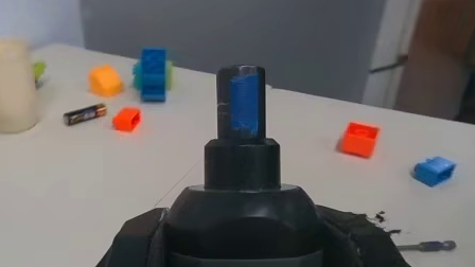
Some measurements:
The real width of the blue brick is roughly 3 centimetres.
